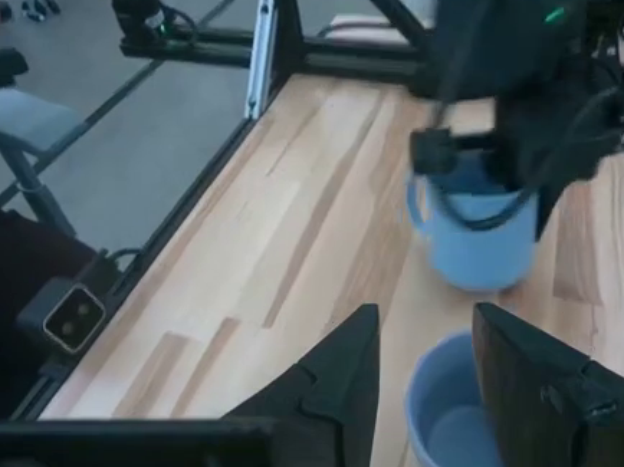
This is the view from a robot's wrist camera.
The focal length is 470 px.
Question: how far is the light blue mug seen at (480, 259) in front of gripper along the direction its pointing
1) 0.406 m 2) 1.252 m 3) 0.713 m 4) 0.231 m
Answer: 4

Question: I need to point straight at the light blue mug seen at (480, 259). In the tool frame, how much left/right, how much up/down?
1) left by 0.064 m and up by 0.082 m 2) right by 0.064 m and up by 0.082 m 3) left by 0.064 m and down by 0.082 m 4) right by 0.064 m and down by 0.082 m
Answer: 4

